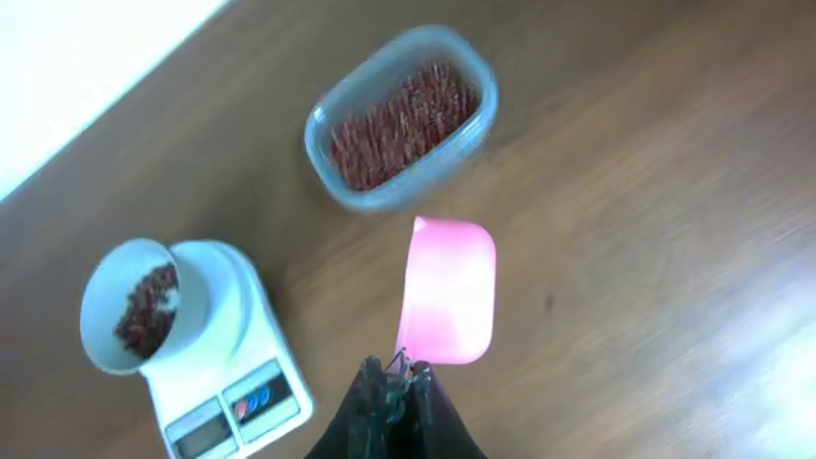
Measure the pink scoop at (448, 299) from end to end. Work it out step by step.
Actual span ≈ 3.9 cm
Edges: (441, 362), (457, 220)
Span in pixels = sqrt((457 - 441)^2 + (362 - 220)^2) = 143 px
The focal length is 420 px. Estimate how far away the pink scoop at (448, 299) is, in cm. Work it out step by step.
Depth = focal length * actual span / span in pixels = 420 * 3.9 / 143 = 11.5 cm
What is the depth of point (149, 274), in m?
0.42
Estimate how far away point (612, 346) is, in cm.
31.9
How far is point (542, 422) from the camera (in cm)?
32.1
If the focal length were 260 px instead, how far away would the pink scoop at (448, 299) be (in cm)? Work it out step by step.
Depth = focal length * actual span / span in pixels = 260 * 3.9 / 143 = 7.1 cm
